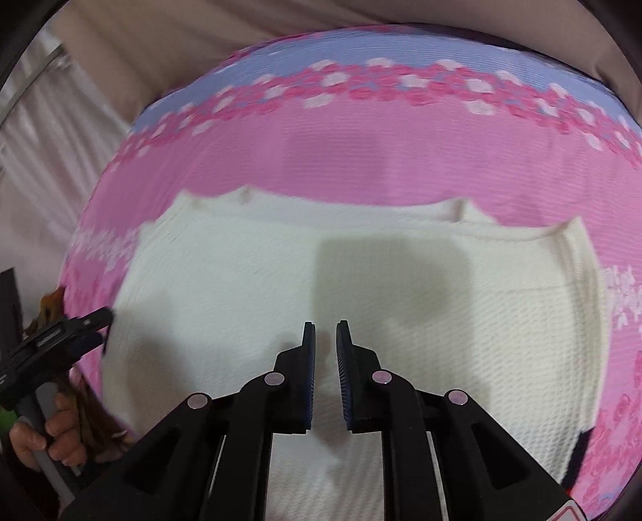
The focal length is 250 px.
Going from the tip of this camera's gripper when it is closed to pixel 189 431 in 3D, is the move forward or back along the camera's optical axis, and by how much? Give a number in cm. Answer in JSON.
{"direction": "back", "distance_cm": 7.6}

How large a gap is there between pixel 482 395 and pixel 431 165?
0.190 metres

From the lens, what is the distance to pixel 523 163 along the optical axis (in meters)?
0.173

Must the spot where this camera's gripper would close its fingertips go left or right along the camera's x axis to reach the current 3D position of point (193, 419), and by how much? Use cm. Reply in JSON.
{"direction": "left", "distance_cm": 4.0}

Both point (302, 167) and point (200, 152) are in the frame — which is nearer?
point (302, 167)

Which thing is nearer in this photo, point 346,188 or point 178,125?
point 346,188

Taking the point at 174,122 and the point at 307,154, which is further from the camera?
the point at 174,122

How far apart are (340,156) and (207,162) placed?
0.189m

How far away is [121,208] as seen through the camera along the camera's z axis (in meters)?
0.344

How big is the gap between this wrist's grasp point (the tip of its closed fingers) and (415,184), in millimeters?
151

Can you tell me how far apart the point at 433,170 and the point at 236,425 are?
0.228 m

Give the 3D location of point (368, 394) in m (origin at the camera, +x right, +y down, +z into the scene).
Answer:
(0.016, 0.042, 0.075)

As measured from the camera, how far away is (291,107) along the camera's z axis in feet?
0.890

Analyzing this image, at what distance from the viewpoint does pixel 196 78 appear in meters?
0.471

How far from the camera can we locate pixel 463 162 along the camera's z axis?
18.9 centimetres

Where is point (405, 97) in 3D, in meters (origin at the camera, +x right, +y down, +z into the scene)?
(0.097, -0.200, 0.227)

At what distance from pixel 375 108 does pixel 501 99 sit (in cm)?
17.7

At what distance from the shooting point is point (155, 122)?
16.88 inches

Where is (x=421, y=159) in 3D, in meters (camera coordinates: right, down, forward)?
(0.092, -0.101, 0.200)

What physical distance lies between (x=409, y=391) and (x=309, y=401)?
33 mm

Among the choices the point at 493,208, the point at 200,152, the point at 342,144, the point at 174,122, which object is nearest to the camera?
the point at 493,208

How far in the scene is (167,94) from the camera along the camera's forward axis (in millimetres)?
502

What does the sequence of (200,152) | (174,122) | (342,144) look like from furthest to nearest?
(174,122), (200,152), (342,144)

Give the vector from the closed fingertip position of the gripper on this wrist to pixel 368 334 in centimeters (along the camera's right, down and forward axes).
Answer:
(2.8, 0.4, 2.0)

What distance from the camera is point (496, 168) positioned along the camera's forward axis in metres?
0.180

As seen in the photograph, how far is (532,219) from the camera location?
0.525 feet

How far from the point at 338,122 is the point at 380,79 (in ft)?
0.345
